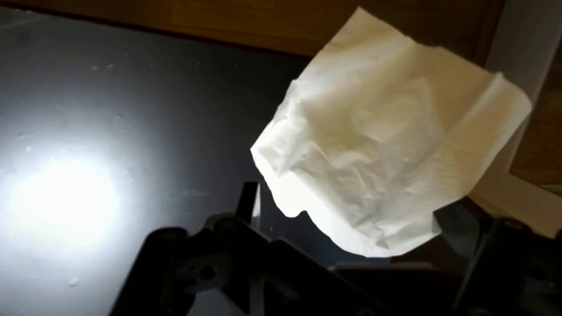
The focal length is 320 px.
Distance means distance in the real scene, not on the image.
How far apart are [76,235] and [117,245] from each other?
0.099 ft

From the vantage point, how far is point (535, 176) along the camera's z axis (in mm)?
1085

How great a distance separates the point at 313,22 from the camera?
2.912 feet

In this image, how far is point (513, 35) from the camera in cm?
98.3

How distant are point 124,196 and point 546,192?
109.9 centimetres

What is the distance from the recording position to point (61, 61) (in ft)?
0.676

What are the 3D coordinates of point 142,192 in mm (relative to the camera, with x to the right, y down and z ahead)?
(-110, 27, 253)

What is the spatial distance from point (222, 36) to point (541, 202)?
39.20 inches

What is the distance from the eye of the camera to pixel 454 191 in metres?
0.141

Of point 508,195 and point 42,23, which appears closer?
point 42,23

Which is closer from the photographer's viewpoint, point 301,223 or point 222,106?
point 222,106

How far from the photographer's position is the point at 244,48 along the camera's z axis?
233mm

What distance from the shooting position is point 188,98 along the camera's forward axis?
0.235 metres

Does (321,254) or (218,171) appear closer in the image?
(218,171)

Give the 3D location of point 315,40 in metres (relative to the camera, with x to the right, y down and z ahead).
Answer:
(0.092, -0.335, 0.908)

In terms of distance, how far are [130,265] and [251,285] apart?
0.221m

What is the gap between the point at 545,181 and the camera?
1100 mm
